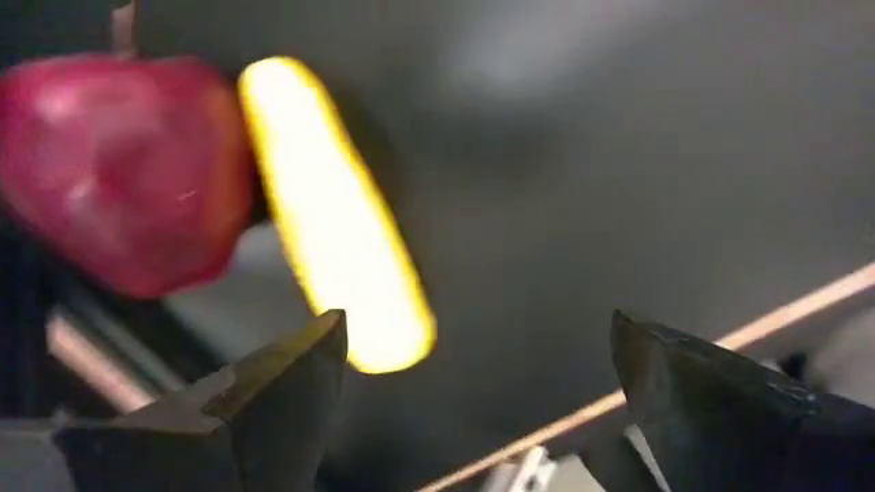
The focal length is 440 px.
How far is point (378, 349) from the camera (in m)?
0.173
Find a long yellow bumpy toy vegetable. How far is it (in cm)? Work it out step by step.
Location: (347, 257)
Edges: (255, 64), (403, 367)
Size in pixels = sqrt((403 - 255)^2 + (367 - 64)^2) = 337 px
Actual size: about 12.1 cm
Distance = focal length * actual size / size in pixels = 440 * 12.1 / 337 = 15.8 cm
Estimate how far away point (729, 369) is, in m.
0.072
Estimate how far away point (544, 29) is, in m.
0.159
